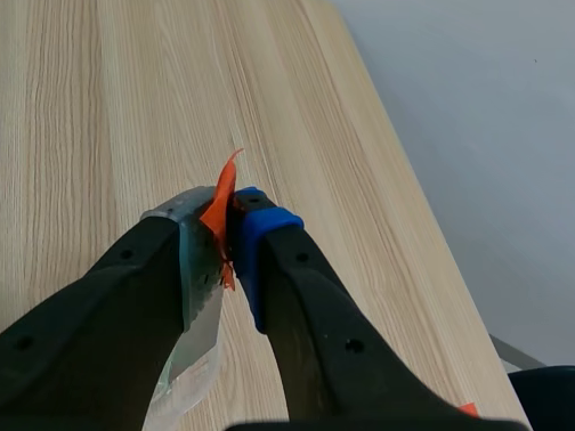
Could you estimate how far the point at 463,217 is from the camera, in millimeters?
approximately 1046 mm
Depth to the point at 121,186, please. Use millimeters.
approximately 448 mm
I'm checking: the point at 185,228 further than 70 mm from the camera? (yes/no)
yes
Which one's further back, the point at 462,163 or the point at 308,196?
the point at 462,163
